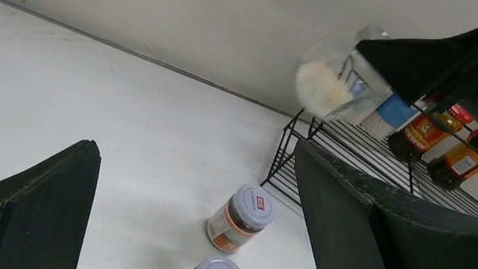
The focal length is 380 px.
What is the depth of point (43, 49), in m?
0.652
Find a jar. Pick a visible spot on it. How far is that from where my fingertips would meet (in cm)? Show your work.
Where the fingertips would meet: at (196, 147), depth ≈ 14.9 cm
Jar: at (248, 211), depth ≈ 49.9 cm
Ahead = object depth - fingertip depth = 49.9 - 14.9 = 35.0 cm
Right of the fingertips ≈ 5.5 cm
Down from the fingertips ≈ 12.3 cm
Total distance = √(ahead² + right² + down²) = √(35.0² + 5.5² + 12.3²) = 37.5 cm
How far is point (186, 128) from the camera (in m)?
0.693
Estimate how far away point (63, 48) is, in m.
0.678
